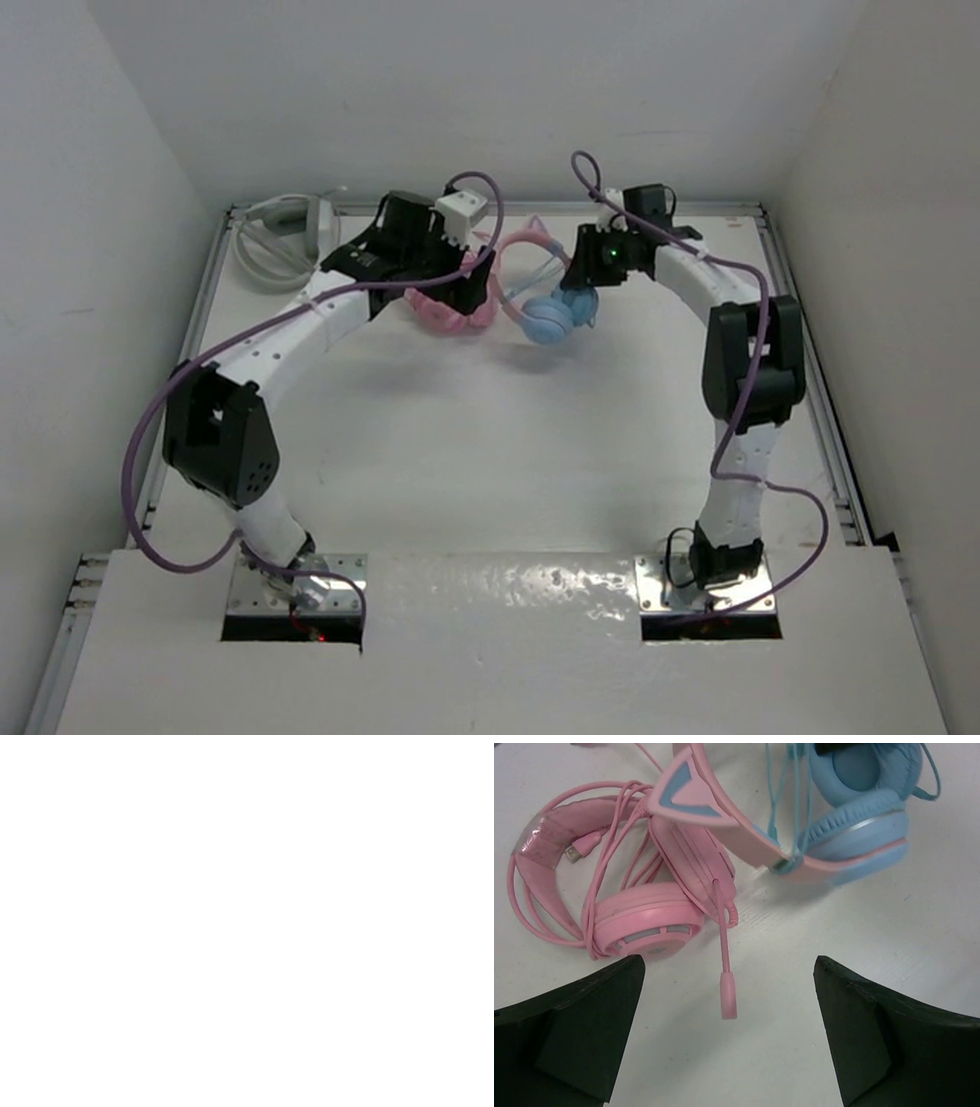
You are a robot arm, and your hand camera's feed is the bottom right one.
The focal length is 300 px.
> How much distance separates the camera from the all-pink headphones at pixel [639, 913]?
234 millimeters
> From where the camera is, is the surface at [904, 1034] the more distant one compared to the surface at [894, 861]? Return a boolean.
False
> Estimate how far from the lens the boom mic at pixel [727, 971] is.
202 millimeters
> Please tell me the depth of the surface at [720, 853] as seen from the camera.
253 millimeters
> What's the distance from my viewpoint to the surface at [833, 1071]?
341 millimeters
